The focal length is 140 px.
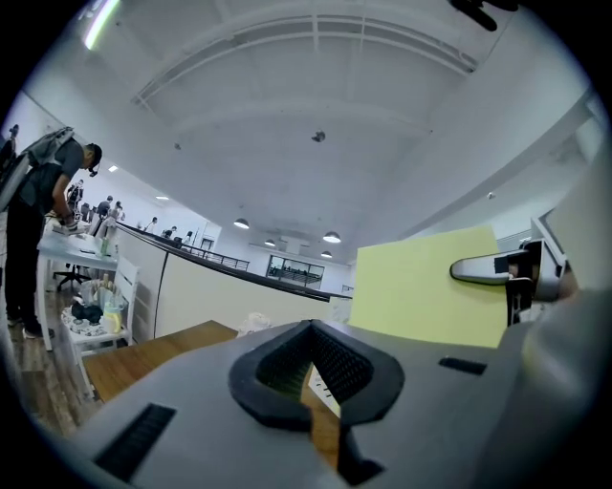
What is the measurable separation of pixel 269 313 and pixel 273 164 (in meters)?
3.67

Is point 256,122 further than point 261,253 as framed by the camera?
No

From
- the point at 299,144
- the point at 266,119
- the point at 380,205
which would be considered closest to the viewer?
the point at 266,119

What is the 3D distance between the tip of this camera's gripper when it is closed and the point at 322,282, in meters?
7.35

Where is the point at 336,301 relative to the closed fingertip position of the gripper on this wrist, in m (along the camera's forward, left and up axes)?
(0.307, -0.075, -0.114)

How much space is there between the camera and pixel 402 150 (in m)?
2.10

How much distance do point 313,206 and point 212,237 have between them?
14.875 ft

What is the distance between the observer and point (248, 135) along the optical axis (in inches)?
98.96

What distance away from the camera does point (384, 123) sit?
1.75 metres

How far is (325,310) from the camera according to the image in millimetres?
620

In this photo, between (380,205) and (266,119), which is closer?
(266,119)

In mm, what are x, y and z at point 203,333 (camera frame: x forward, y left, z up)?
(487, 457, -381)

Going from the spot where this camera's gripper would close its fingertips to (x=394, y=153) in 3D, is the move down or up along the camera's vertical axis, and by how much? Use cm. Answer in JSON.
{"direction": "up", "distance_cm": 182.9}

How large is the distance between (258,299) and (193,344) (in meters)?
0.34

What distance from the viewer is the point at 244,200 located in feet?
16.97

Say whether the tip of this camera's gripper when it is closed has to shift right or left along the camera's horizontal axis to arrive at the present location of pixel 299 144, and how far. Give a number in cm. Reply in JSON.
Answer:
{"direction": "left", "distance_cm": 19.3}

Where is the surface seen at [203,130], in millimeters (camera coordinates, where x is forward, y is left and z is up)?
(2357, 2446, 2698)

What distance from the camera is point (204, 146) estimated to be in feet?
9.37

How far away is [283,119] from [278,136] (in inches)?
16.01

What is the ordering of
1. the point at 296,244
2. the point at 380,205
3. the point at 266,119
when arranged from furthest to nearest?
1. the point at 296,244
2. the point at 380,205
3. the point at 266,119

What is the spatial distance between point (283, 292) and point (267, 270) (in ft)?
21.52

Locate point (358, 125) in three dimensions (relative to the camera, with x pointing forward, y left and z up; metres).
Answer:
(1.935, -0.827, 2.031)

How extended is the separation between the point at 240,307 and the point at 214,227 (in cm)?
647.0

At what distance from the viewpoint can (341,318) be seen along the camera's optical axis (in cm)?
40.0

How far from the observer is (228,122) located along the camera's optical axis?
7.220 ft

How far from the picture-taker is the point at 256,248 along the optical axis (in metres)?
6.88

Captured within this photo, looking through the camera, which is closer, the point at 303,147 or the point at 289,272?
the point at 303,147
